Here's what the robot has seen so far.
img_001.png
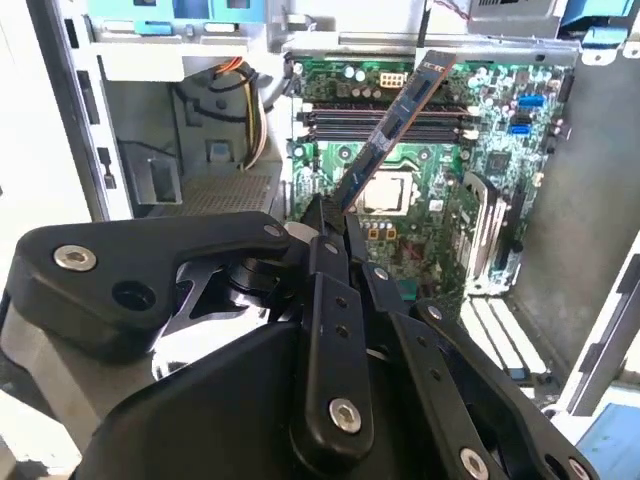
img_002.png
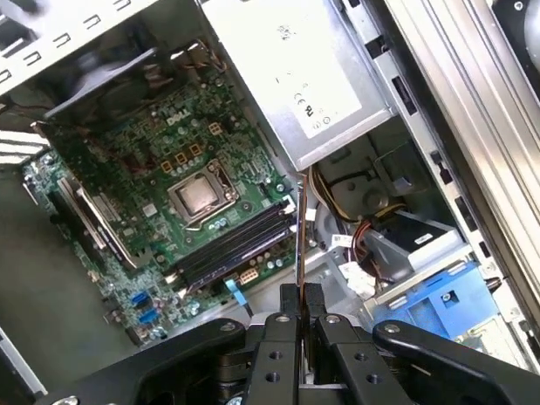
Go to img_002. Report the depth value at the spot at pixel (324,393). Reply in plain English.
8.4 cm.
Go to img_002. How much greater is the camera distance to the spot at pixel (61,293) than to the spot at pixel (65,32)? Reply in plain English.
That's about 12.7 cm.
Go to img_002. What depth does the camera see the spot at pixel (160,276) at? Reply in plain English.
Roughly 39.4 cm from the viewpoint.
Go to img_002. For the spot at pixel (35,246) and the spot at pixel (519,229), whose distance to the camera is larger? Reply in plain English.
The spot at pixel (519,229) is more distant.
